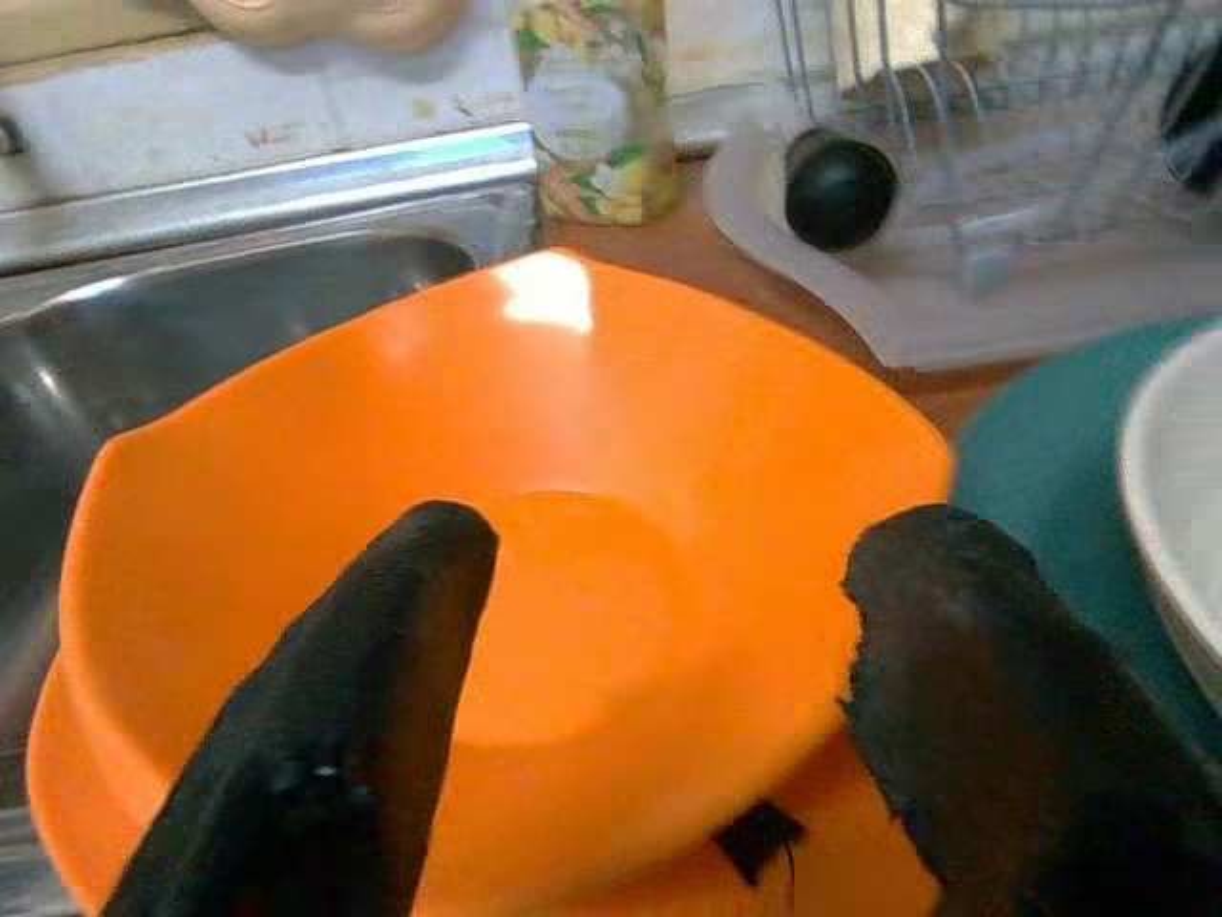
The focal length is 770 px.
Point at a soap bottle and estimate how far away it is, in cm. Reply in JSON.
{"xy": [592, 56], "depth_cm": 38.9}
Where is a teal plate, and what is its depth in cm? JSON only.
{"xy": [1037, 453], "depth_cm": 21.5}
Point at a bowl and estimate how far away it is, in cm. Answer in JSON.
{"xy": [676, 463], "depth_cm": 23.2}
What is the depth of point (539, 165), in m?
0.453
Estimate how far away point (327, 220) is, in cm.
52.1
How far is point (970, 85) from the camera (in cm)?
41.5
